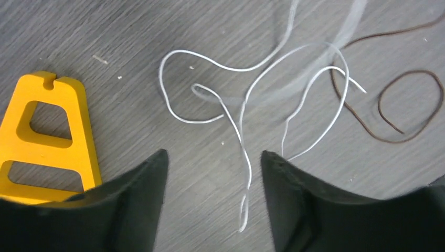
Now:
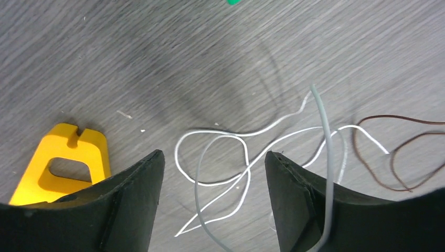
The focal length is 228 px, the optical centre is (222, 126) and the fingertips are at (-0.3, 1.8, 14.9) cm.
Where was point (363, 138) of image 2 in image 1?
[343, 80]
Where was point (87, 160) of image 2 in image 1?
[64, 105]
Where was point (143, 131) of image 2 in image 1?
[120, 78]
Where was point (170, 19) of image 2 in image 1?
out of view
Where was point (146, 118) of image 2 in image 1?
[121, 63]
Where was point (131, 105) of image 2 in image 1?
[106, 49]
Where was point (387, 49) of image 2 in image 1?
out of view
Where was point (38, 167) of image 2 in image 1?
[15, 114]
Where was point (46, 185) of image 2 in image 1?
[25, 135]
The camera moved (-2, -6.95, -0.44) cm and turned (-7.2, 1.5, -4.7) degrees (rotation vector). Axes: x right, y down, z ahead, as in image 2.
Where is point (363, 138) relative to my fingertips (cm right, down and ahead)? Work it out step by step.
Match in image 1: (343, 80)
Lens distortion: small
Corrected for the turn = (343, 80) rotated by (7.2, -1.5, 4.7) degrees = (344, 60)
Shift in y = 60 - 138 = -78 px
Pixels from centre = 60 - 126 = -66 px
Depth = (focal length · move down - pixels from centre · move ahead) / shift = (228 · (-6.95) - (-66) · (-0.44)) / (-78) = (-1584.6 - 29.04) / (-78) = -1613.64 / (-78) = 20.7 cm
Right of the camera ≈ 13.0 cm
Down from the camera ≈ 1.1 cm
From the fingertips = (right, down, depth) - fingertips = (13.0, 1.1, 20.7) - (-0.3, 1.8, 14.9) = (13.3, -0.7, 5.8) cm
Between the fingers? no
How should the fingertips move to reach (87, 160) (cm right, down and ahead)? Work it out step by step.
Match in image 1: (64, 105)
Lens distortion: small
Corrected for the turn = (64, 105) rotated by (7.2, -1.5, 4.7) degrees = (55, 61)
Shift in y = 61 - 160 = -99 px
Pixels from centre = 61 - 126 = -65 px
Depth = (focal length · move down - pixels from centre · move ahead) / shift = (228 · (-6.95) - (-65) · (-0.44)) / (-99) = (-1584.6 - 28.6) / (-99) = -1613.2 / (-99) = 16.3 cm
Right of the camera ≈ -9.8 cm
Down from the camera ≈ 2.5 cm
From the fingertips = (right, down, depth) - fingertips = (-9.8, 2.5, 16.3) - (-0.3, 1.8, 14.9) = (-9.5, 0.7, 1.4) cm
Between the fingers? no
